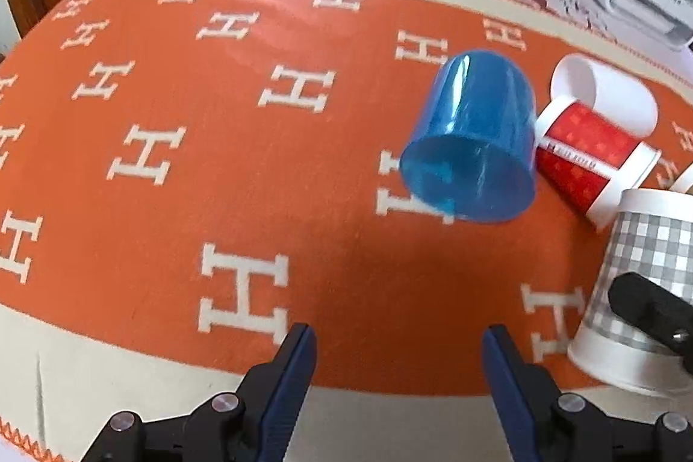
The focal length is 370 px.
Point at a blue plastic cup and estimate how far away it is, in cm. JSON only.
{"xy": [470, 142], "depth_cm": 17.9}
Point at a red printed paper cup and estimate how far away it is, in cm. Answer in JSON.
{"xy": [584, 154], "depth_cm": 21.1}
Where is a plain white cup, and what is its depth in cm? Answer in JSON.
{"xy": [602, 94], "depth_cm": 25.1}
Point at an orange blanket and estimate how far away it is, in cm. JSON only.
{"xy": [265, 190], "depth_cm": 20.4}
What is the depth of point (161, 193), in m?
0.187
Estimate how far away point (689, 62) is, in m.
0.557
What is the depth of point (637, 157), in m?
0.193
